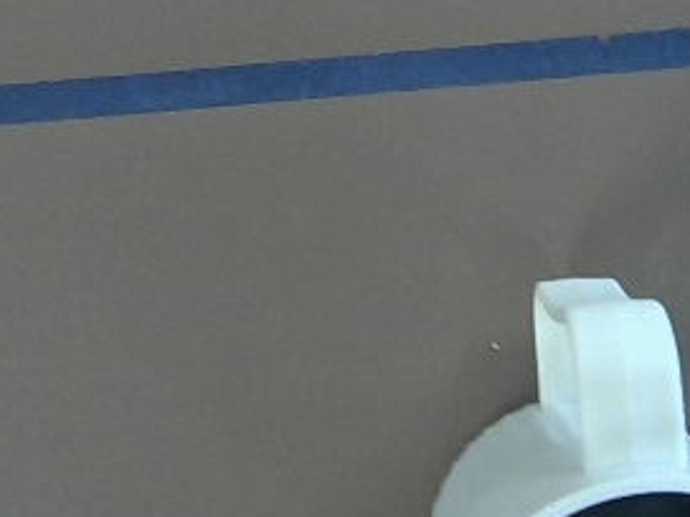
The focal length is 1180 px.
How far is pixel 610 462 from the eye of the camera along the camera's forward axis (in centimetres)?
21.3

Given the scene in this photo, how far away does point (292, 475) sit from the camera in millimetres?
298

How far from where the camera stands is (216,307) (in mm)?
297

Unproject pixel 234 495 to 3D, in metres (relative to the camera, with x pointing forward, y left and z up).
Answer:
(0.300, 0.027, -0.058)

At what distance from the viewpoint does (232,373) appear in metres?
0.297

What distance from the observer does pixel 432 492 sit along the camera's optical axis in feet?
0.974

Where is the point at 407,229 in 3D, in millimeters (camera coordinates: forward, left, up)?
(292, -15, 7)

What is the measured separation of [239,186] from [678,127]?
0.360 feet

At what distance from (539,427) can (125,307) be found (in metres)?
0.106

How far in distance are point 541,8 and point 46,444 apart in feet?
0.534

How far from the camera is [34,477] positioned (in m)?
0.302

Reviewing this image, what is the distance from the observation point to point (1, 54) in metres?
0.296

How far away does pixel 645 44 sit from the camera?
0.286m

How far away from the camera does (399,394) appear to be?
0.969 ft

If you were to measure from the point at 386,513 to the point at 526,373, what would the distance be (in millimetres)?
48

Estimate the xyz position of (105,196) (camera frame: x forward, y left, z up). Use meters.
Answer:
(0.296, 0.059, 0.016)

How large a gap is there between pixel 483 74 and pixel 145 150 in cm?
8.6
